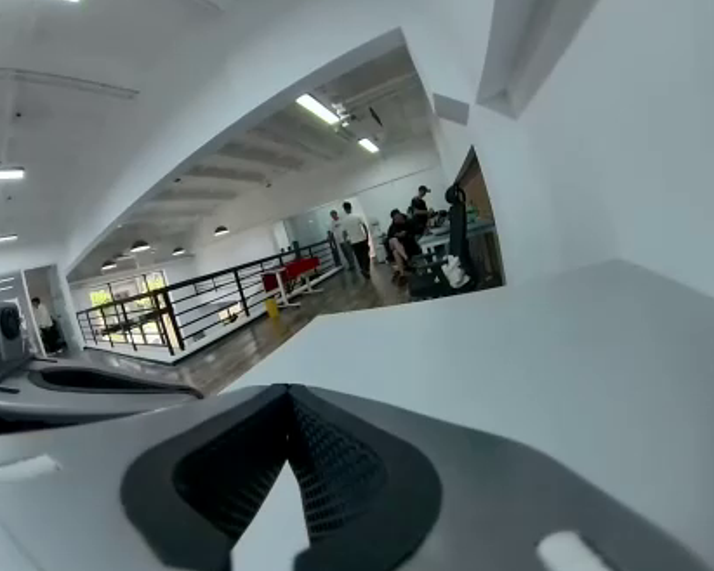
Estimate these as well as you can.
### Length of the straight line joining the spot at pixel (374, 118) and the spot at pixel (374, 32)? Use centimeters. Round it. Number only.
275

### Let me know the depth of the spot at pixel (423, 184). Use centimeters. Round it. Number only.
447

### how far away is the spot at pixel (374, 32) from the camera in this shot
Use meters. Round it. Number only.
1.20

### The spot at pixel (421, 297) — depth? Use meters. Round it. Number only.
2.25

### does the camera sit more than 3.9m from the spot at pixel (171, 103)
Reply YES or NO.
NO

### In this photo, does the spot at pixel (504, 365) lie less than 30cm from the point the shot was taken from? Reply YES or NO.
NO

